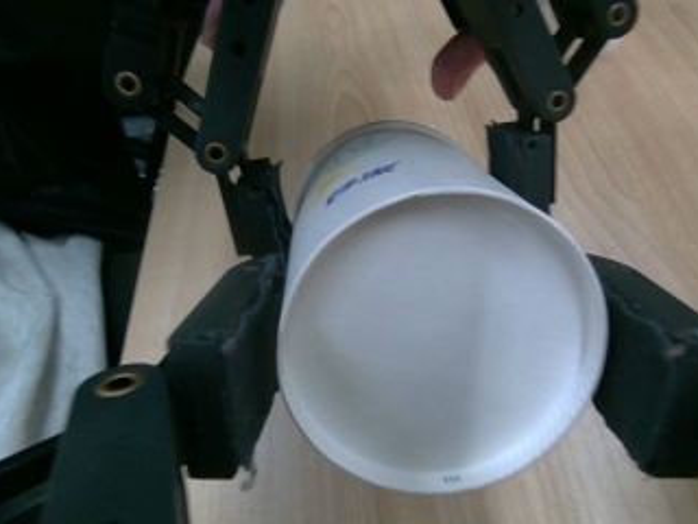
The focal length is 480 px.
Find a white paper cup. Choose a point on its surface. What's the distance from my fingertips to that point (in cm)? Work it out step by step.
Where the fingertips would meet: at (424, 289), depth ≈ 11.2 cm
White paper cup: at (443, 324), depth ≈ 7.4 cm
Forward = object depth - fingertip depth = 7.4 - 11.2 = -3.8 cm
Right of the fingertips ≈ 0.0 cm
Down from the fingertips ≈ 0.3 cm
Total distance = sqrt(forward^2 + right^2 + down^2) = sqrt((-3.8)^2 + 0.0^2 + 0.3^2) = 3.8 cm
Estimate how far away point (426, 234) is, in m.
0.070
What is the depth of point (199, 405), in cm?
6.8
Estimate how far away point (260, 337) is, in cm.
7.7
